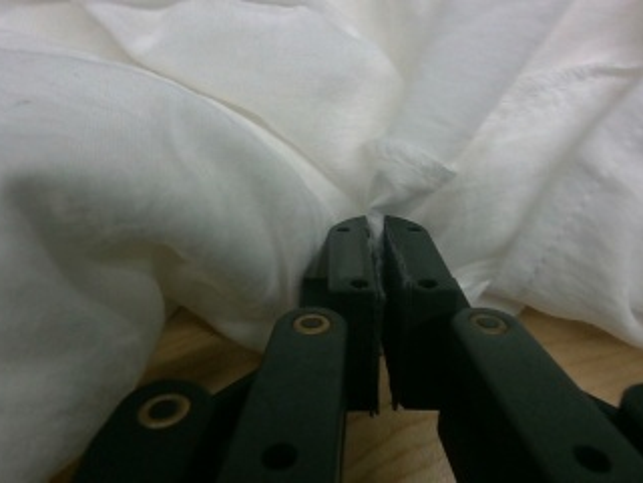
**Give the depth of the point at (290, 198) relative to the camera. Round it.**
11 cm

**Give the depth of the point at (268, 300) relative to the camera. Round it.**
11 cm

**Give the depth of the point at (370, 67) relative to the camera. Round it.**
16 cm

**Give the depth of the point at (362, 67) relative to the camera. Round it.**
16 cm

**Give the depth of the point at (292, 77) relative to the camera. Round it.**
15 cm

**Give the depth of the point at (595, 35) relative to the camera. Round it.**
15 cm

